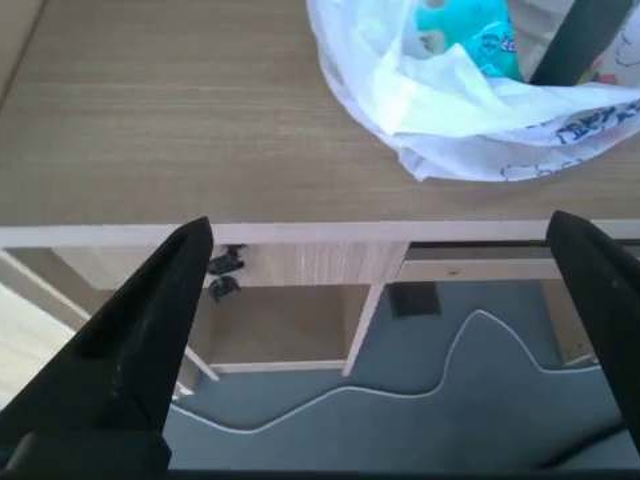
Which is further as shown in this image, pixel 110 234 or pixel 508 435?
pixel 508 435

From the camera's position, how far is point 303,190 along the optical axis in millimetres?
310

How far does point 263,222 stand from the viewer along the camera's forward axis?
0.297m

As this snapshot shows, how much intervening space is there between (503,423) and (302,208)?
818mm

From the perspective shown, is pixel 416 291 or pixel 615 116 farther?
pixel 416 291

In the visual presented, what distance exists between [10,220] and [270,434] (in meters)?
0.702

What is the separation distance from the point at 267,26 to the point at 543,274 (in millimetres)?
356

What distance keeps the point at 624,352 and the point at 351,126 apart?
27.7cm

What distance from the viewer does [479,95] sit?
26.6 centimetres

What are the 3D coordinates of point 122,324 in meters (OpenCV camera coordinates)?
(-0.041, 0.018, 0.092)

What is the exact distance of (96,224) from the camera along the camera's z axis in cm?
29.1

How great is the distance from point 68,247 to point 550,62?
400 millimetres

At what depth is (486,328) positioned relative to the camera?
98.4cm

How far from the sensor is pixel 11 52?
31.8 cm

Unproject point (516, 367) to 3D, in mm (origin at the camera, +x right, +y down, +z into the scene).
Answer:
(444, 287, 945)

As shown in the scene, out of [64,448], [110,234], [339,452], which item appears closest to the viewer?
[64,448]

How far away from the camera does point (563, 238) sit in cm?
11.7

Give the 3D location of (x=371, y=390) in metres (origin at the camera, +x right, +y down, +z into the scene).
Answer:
(0.112, 0.319, 0.906)

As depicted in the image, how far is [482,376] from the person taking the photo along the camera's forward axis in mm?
931

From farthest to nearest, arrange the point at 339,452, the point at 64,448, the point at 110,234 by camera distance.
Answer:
the point at 339,452
the point at 110,234
the point at 64,448

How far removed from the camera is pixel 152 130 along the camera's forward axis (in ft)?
1.084

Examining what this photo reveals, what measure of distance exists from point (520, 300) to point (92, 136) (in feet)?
3.218

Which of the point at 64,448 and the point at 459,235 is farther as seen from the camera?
the point at 459,235
